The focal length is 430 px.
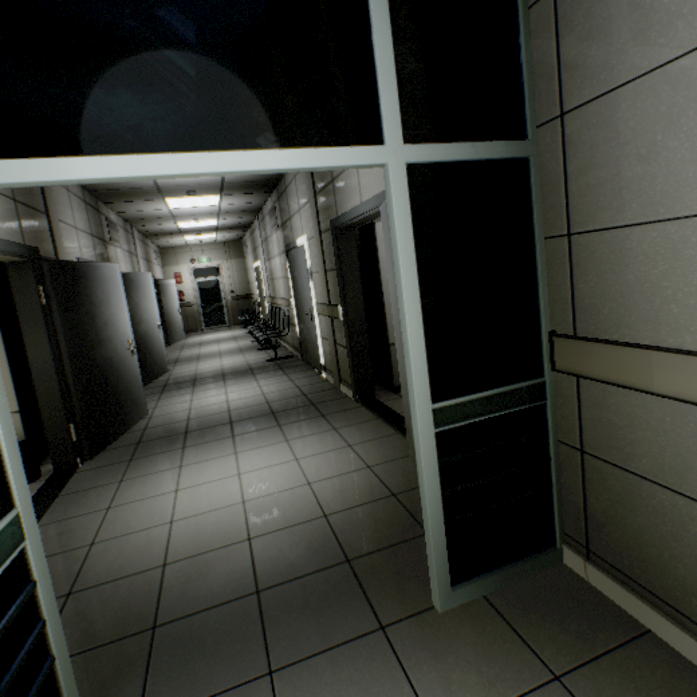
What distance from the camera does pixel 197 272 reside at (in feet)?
54.4

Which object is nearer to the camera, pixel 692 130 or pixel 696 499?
pixel 692 130

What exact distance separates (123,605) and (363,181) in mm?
3501

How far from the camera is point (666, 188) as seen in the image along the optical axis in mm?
1384

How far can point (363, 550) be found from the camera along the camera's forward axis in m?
2.53

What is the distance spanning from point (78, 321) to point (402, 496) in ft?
12.3

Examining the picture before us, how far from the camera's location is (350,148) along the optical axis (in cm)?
161

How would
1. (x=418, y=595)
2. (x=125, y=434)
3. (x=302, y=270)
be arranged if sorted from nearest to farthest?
(x=418, y=595), (x=125, y=434), (x=302, y=270)

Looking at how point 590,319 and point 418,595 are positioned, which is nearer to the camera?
point 590,319

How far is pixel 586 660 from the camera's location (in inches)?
67.1

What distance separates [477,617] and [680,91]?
2155 mm

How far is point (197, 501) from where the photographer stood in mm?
3354

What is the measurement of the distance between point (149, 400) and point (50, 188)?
10.8 ft

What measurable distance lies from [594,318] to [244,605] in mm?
2146

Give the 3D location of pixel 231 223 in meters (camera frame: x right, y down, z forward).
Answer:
(-3.25, -3.50, 11.72)

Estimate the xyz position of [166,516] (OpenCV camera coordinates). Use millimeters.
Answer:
(-1320, 1210, 3200)

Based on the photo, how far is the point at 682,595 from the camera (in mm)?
1642

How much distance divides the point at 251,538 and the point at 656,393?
7.78 feet

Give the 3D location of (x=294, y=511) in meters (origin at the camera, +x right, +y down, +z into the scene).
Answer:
(-0.38, 1.12, 3.03)

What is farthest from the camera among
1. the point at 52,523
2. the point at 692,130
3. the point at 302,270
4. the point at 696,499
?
the point at 302,270

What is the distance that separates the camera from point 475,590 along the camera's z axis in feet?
6.78

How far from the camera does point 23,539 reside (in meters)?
1.45

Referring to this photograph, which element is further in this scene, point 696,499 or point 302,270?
point 302,270
